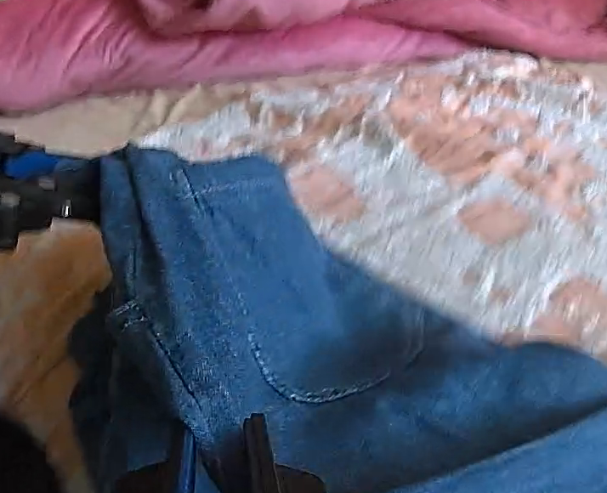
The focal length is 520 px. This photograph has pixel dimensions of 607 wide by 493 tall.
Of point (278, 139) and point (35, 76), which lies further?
point (35, 76)

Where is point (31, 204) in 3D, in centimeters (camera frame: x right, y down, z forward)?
(-9.6, -1.7, 16.8)

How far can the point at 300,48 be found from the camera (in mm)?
637

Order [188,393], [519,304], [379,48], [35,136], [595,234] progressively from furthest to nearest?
[379,48] → [35,136] → [595,234] → [519,304] → [188,393]

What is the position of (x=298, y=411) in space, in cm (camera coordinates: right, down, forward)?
(-0.1, 5.6, 17.1)

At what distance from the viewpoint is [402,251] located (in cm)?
31.3

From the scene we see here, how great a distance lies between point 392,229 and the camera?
33.4cm

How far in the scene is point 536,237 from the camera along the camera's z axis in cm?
31.8

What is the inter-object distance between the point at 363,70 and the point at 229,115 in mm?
244

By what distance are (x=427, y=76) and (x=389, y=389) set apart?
0.495 metres

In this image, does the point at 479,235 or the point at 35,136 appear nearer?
the point at 479,235

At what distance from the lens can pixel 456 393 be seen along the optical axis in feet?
0.543

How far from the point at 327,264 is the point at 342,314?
22mm

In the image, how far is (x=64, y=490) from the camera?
22.4 cm

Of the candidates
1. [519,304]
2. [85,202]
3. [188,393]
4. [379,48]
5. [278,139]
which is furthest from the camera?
[379,48]

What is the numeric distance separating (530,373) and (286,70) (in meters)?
0.561

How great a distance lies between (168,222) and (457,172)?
0.276 metres

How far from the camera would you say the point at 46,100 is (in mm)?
602

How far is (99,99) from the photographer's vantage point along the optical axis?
624 mm

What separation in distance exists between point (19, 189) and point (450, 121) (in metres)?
0.382

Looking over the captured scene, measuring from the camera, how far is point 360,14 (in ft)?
2.092

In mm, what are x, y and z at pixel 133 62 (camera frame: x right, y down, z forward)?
(-201, -232, 593)
